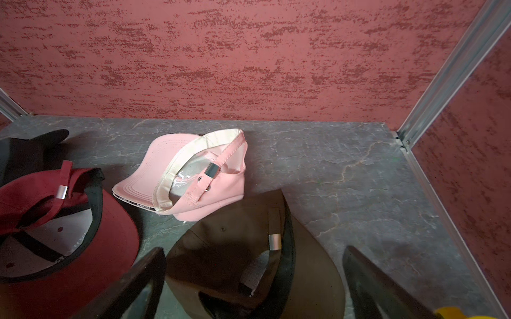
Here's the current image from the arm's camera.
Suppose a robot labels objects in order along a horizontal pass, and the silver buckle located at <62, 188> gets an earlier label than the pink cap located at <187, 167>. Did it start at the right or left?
left

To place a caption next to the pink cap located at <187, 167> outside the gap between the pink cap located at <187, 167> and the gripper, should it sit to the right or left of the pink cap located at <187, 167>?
left

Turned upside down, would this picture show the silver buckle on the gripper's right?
yes

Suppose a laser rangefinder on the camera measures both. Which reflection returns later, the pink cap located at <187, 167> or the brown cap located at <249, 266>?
the pink cap

